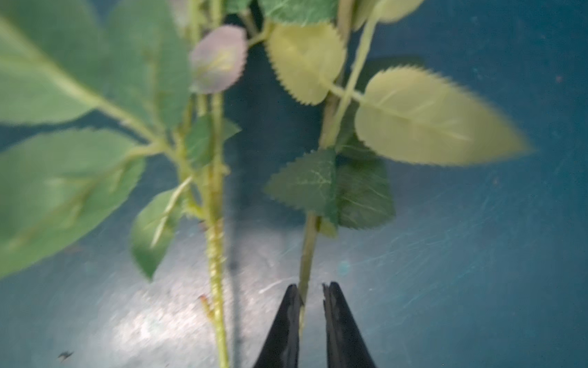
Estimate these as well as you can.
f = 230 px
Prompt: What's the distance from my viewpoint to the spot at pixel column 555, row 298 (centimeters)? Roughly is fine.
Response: I'd estimate 15 cm.

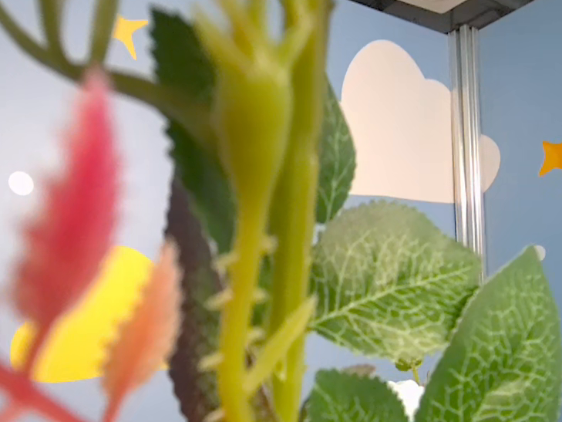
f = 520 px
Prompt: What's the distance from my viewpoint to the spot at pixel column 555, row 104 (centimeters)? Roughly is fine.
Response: I'd estimate 79 cm.

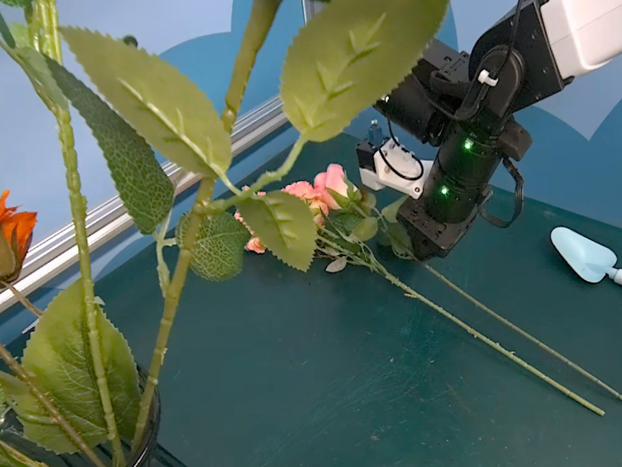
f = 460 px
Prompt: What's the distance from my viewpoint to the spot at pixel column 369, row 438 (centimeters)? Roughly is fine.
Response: I'd estimate 42 cm.

